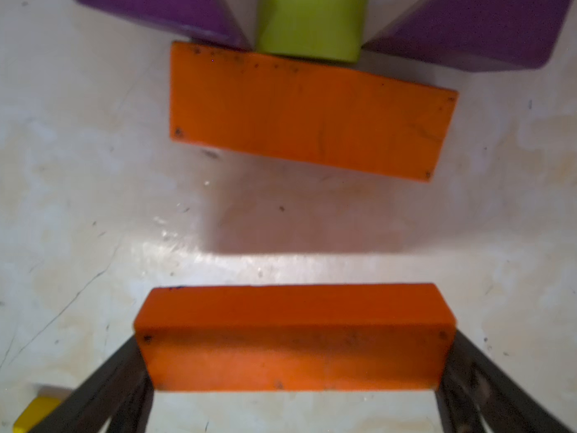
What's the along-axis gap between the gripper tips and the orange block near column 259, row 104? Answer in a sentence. To be level with the orange block near column 259, row 104, the gripper must still advance 0.028m.
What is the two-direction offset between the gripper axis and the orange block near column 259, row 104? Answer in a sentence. Aligning the claw with the orange block near column 259, row 104 in the gripper's frame takes 0.009m left and 0.069m up.
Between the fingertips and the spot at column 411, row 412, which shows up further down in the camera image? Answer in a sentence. In the camera image, the spot at column 411, row 412 appears further down.
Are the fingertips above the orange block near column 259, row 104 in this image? No.
